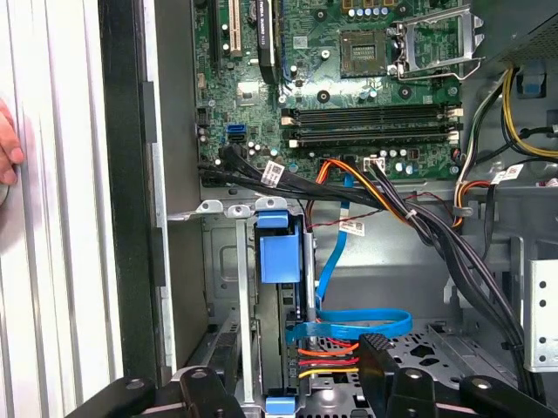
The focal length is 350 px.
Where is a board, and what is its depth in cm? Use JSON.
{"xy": [233, 95], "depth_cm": 32.7}
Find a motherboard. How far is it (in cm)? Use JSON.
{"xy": [299, 87], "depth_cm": 32.3}
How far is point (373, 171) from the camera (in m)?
0.290
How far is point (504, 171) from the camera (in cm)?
25.4
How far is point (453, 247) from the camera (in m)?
0.243
